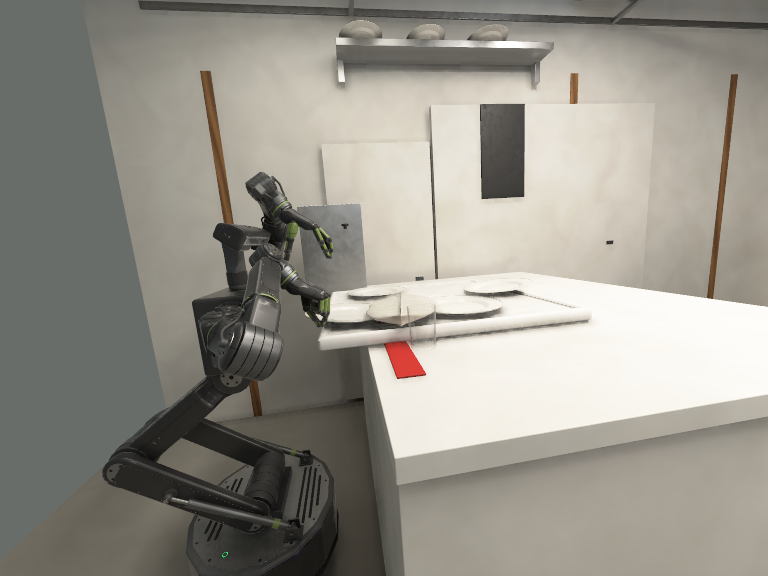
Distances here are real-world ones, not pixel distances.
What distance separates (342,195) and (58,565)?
2.164 meters

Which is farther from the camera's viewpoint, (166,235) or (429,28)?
(166,235)

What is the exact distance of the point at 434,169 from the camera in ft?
6.443

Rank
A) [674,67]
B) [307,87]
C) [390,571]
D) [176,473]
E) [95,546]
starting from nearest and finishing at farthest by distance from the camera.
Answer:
1. [390,571]
2. [176,473]
3. [95,546]
4. [307,87]
5. [674,67]

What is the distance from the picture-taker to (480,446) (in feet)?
1.205

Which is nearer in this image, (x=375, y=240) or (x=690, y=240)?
(x=375, y=240)

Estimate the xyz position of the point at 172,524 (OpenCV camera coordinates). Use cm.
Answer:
(-95.7, 107.1, 127.8)

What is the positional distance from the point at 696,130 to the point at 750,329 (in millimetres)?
2632

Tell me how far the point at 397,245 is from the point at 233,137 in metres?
1.258

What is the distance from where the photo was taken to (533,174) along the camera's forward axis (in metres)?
2.070

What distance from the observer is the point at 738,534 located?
499mm

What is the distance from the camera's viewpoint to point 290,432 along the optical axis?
1.864 metres

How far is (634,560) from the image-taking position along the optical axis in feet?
1.548

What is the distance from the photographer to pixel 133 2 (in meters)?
1.625

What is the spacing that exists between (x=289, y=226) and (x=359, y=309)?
38.7cm

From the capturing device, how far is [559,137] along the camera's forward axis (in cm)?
205.8

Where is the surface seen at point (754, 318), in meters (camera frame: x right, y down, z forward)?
(0.977, 0.080, 0.745)

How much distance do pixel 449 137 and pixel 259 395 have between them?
2274 mm

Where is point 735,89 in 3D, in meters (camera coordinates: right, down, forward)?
(2.790, -1.575, 2.241)

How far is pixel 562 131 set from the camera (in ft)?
6.740

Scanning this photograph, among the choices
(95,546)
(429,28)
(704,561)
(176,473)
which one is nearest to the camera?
(704,561)

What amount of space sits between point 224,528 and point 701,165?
12.701ft

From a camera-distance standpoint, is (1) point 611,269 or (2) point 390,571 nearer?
(2) point 390,571
